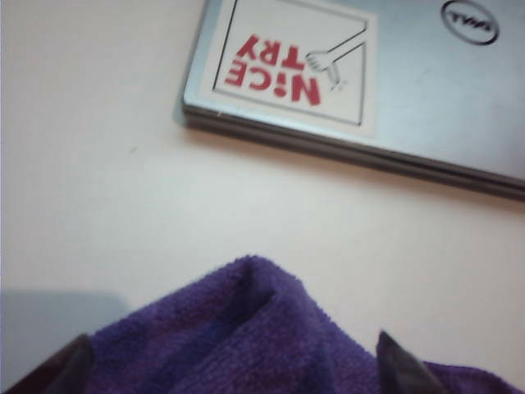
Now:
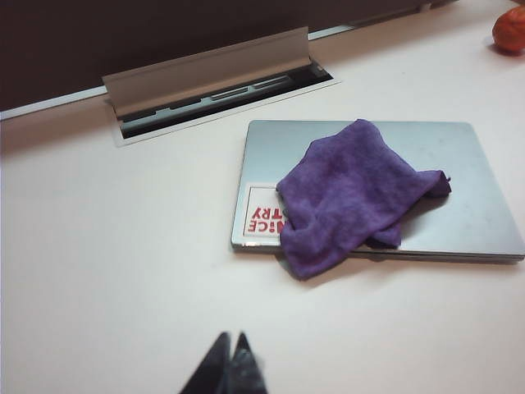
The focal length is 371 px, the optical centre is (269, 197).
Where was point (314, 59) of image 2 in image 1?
out of view
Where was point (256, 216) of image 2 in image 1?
[247, 53]
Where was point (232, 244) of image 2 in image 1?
[185, 105]
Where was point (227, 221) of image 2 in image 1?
[178, 54]
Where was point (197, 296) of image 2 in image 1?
[83, 214]
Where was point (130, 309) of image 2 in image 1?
out of view
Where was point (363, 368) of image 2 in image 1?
out of view
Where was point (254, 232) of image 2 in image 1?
[240, 89]
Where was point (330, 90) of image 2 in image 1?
out of view
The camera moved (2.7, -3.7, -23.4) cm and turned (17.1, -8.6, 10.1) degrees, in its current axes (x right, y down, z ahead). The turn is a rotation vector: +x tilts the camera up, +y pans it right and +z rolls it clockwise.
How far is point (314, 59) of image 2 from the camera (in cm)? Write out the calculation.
Same point in image 1: out of view, so can't triangulate
Depth by eye: about 71.2 cm
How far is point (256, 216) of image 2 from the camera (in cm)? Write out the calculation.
Same point in image 1: (247, 53)
Lens distortion: small
Without the rotation = (247, 53) rotated by (-17.1, 8.6, -10.1) degrees = (289, 171)
Shift in y = 171 - 216 = -45 px
Pixels from centre = 171 - 197 = -26 px
Depth = (focal length * move down - pixels from centre * move ahead) / shift = (371 * (-3.7) - (-26) * (-23.4)) / (-45) = (-1372.7 - 608.4) / (-45) = -1981.1 / (-45) = 44.0 cm
